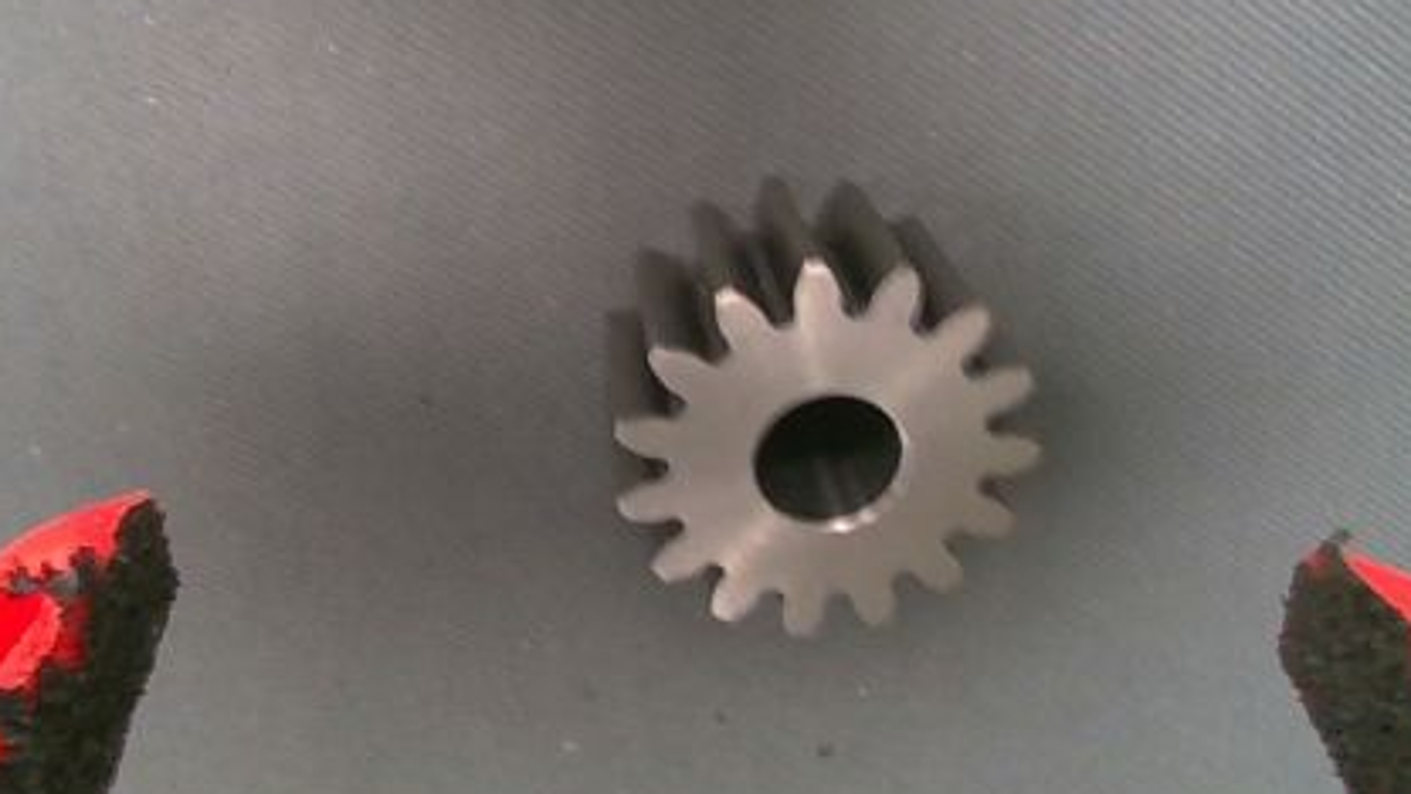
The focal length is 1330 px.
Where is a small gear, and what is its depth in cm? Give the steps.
Position in the image: (812, 402)
Endpoints: (618, 415), (1024, 396)
Span in the image = sqrt((1024 - 618)^2 + (415 - 396)^2) = 406 px
Real span: about 3.9 cm
Depth = focal length * real span / span in the image = 1330 * 3.9 / 406 = 12.8 cm
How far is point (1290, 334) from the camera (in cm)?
15.7
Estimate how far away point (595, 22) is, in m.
0.138
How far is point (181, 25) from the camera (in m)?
0.135
